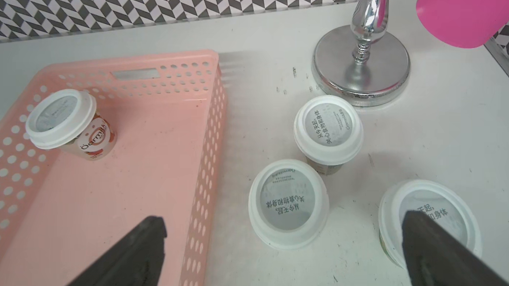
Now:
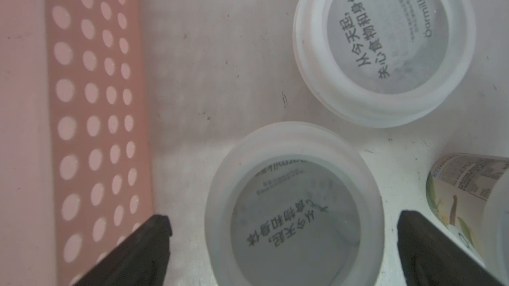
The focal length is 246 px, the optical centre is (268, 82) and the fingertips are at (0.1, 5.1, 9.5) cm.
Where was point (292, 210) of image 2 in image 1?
[287, 199]
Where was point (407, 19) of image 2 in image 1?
[338, 122]
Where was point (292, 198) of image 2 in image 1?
[288, 193]
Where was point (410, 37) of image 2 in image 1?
[339, 128]
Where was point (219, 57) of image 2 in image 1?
[259, 147]
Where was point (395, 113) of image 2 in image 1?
[332, 156]
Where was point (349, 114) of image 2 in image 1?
[314, 158]
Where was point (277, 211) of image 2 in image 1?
[281, 196]
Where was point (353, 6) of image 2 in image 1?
[317, 116]
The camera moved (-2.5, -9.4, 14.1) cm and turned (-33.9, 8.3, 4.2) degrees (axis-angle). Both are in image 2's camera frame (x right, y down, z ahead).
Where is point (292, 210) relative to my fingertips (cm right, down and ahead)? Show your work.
In image 1: (287, 199)
Lens distortion: small
Without the rotation = (287, 199) rotated by (33.9, -8.3, -4.2) degrees = (253, 45)
Shift in y = 45 − 210 = -165 px
Pixels from centre = 45 − 82 = -37 px
Depth = (focal length × move down − pixels from centre × move ahead) / shift = (246 × (-9.4) − (-37) × 14.1) / (-165) = (-2312.4 − (-521.7)) / (-165) = -1790.7 / (-165) = 10.9 cm
Right of the camera ≈ 1.0 cm
Down from the camera ≈ 5.3 cm
From the fingertips = (right, down, depth) − fingertips = (1.0, 5.3, 10.9) − (0.1, 5.1, 9.5) = (0.9, 0.2, 1.4) cm
Between the fingers? maybe
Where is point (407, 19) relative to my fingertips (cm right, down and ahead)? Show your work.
In image 1: (338, 122)
Lens distortion: small
Without the rotation = (338, 122) rotated by (33.9, -8.3, -4.2) degrees = (301, -34)
Shift in x = 301 − 407 = -106 px
Pixels from centre = 301 − 268 = 33 px
Depth = (focal length × move right − pixels from centre × move ahead) / shift = (246 × (-2.5) − 33 × 14.1) / (-106) = (-615 − 465.3) / (-106) = -1080.3 / (-106) = 10.2 cm
Right of the camera ≈ 5.7 cm
Down from the camera ≈ -2.4 cm
From the fingertips = (right, down, depth) − fingertips = (5.7, -2.4, 10.2) − (0.1, 5.1, 9.5) = (5.6, -7.5, 0.7) cm
Between the fingers? no
